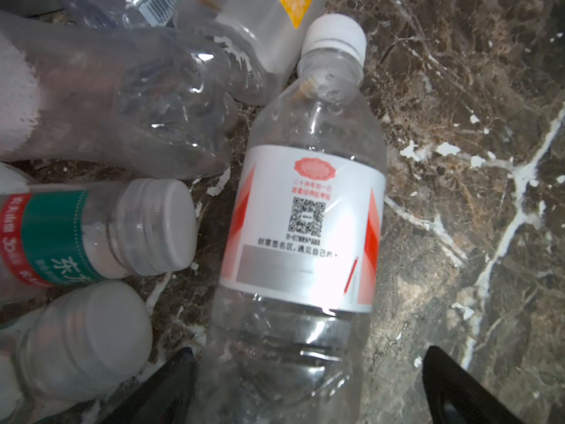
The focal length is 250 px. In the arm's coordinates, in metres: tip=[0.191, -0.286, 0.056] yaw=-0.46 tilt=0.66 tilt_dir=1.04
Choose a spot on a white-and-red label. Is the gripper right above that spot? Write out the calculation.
White-and-red label: at (304, 217)
Spot straight below the gripper: (305, 362)
Gap right in the picture ~ -0.001 m
Gap up in the picture ~ 0.049 m
Picture right, in the arm's axes = (cos(yaw), sin(yaw)) = (cos(-0.46), sin(-0.46)) = (0.896, -0.444)
Picture up, in the arm's axes = (-sin(yaw), cos(yaw)) = (0.444, 0.896)
Move = gap right * picture right + gap up * picture up = -0.001 * (0.896, -0.444) + 0.049 * (0.444, 0.896) = (0.021, 0.044) m
Target = tip + move = (0.191, -0.286) + (0.021, 0.044) = (0.212, -0.242) m
Distance to move = sqrt(0.021**2 + 0.044**2) = 0.049 m
Lined up (within 0.02 m)? 0.049 >= 0.02, so no
